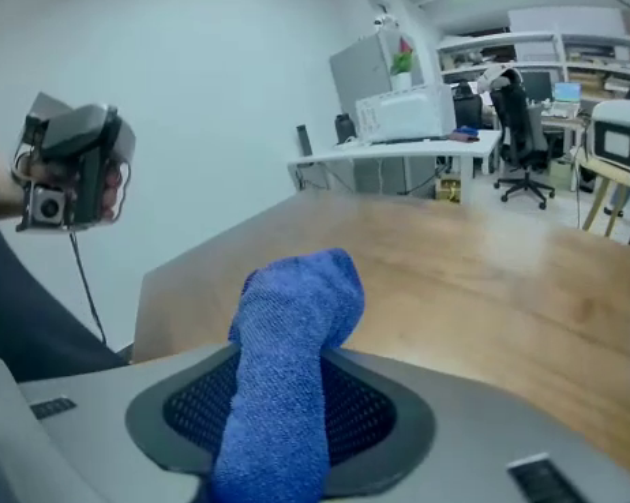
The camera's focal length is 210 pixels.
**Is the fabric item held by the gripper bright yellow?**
No, the fabric item at the gripper is blue.

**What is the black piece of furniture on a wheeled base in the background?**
An office chair

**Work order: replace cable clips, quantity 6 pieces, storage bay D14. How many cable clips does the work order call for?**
6 pieces

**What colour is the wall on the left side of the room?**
White

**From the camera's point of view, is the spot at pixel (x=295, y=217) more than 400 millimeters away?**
yes

